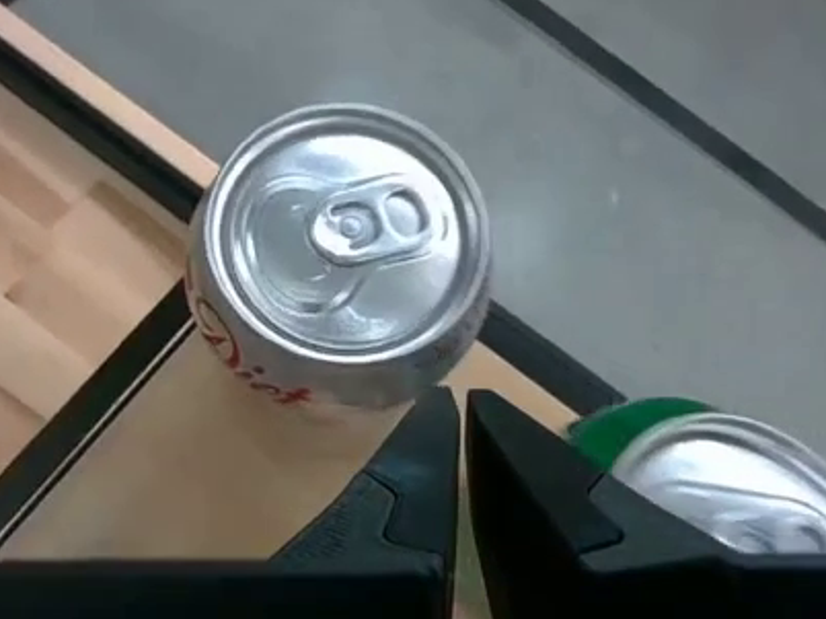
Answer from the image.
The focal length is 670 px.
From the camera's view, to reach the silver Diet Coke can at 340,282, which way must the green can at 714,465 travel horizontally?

Left

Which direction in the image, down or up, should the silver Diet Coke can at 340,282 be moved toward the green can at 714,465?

Down

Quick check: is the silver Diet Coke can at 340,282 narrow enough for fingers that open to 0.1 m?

Yes

